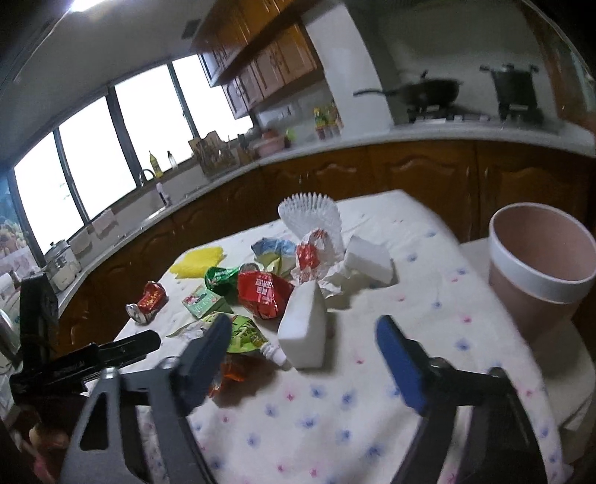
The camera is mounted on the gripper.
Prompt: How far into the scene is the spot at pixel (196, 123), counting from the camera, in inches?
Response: 70.0 in

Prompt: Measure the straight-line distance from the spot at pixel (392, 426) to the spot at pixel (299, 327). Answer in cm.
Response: 11.7 cm

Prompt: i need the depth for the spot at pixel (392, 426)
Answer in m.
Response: 0.128 m

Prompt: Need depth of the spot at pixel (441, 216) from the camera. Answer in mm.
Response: 761 mm

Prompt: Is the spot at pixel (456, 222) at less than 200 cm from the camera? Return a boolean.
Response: True

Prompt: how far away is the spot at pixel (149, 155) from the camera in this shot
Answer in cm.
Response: 144.7 cm

